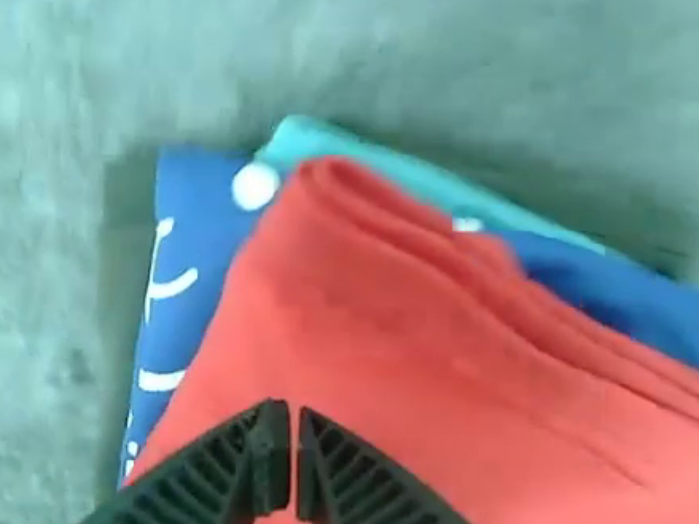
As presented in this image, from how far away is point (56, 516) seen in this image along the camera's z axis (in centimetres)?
21.4

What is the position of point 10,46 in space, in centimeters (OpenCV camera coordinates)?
(-8.9, -5.6, 19.1)

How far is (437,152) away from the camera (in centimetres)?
21.1

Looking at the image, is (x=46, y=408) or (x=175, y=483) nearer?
(x=175, y=483)

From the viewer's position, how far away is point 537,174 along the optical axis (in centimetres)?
21.6

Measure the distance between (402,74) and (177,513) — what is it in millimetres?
144

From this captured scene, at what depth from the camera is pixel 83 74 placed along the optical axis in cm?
19.4

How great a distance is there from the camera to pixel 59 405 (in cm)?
20.9

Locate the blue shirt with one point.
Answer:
(174, 309)

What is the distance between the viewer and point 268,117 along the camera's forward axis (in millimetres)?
203

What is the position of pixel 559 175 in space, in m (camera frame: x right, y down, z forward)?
(0.062, -0.025, 0.217)

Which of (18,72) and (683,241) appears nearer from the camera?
(18,72)

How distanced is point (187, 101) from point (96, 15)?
0.031 m

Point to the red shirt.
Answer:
[484,453]

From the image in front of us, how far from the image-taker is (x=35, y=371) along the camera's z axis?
0.206 metres

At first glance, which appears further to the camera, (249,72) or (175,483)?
(249,72)

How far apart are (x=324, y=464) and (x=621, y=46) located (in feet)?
0.520

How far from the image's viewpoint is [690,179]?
22.2cm

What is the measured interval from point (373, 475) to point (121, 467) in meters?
0.126

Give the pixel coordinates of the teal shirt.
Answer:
[341,140]
